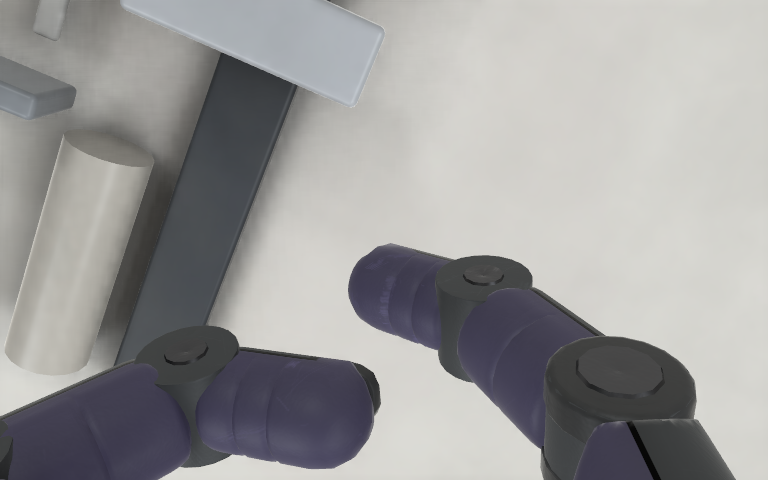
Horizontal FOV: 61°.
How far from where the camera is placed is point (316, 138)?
22.5cm

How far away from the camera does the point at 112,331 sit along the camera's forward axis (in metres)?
0.248

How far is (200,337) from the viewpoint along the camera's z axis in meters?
0.107

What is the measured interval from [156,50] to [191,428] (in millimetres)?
155

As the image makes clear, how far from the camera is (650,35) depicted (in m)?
0.215

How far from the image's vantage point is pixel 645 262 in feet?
0.788

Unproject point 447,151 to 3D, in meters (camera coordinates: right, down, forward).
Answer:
(0.022, -0.031, 0.227)

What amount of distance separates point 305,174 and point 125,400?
14.4 cm

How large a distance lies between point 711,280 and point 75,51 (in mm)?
237

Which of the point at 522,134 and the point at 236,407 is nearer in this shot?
the point at 236,407

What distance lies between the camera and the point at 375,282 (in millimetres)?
125

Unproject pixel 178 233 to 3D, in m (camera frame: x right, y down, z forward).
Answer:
(-0.070, -0.002, 0.225)

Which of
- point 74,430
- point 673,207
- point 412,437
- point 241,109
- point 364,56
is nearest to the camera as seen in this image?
point 74,430

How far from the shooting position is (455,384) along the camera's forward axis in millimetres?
256

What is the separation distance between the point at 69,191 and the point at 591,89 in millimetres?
171

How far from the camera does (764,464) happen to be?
26.8 centimetres

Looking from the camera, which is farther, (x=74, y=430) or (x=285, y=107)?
(x=285, y=107)

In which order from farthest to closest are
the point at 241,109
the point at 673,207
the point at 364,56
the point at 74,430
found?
the point at 673,207, the point at 241,109, the point at 364,56, the point at 74,430

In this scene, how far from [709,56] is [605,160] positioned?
4.6cm

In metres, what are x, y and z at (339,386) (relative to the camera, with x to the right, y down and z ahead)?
(-0.006, 0.021, 0.095)

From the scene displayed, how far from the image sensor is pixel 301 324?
9.75 inches

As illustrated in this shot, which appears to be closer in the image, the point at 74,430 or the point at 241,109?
the point at 74,430

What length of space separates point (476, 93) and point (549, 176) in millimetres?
39
